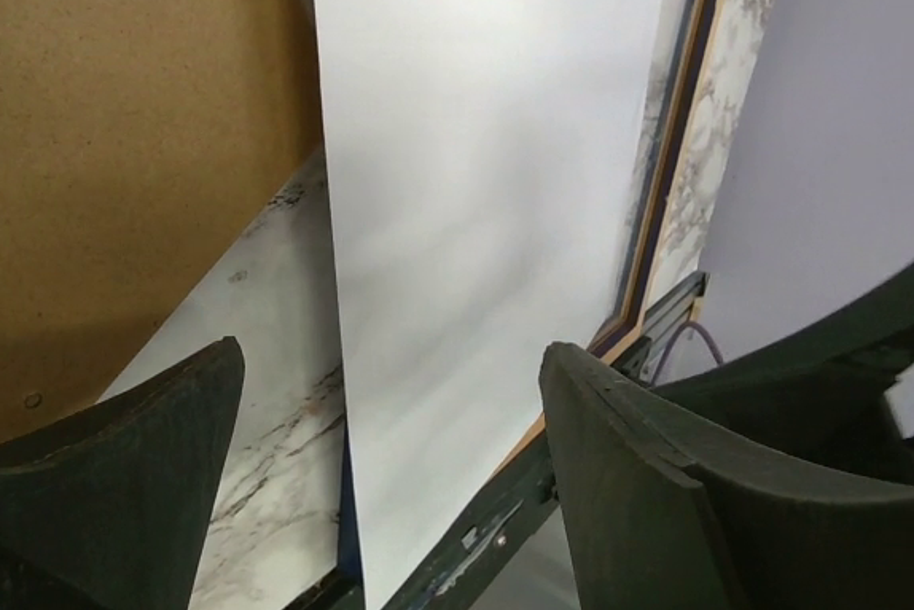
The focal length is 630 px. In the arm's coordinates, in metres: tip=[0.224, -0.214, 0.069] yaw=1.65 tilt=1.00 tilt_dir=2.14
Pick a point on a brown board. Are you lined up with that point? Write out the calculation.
Brown board: pixel (115, 61)
Where the gripper would land if lowered straight down: (240, 292)
Gap right in the image ≈ -0.026 m
Gap up in the image ≈ 0.066 m
Image right, in the arm's axes = (cos(yaw), sin(yaw)) = (cos(1.65), sin(1.65)) = (-0.079, 0.997)
Image up, in the arm's axes = (-sin(yaw), cos(yaw)) = (-0.997, -0.079)
Move = gap right × image right + gap up × image up = -0.026 × (-0.079, 0.997) + 0.066 × (-0.997, -0.079) = (-0.064, -0.031) m
Target = tip + move = (0.224, -0.214) + (-0.064, -0.031) = (0.160, -0.245) m
Distance to move = √((-0.064)² + (-0.031)²) = 0.071 m
Lined up (within 0.02 m)? 0.071 ≥ 0.02, so no
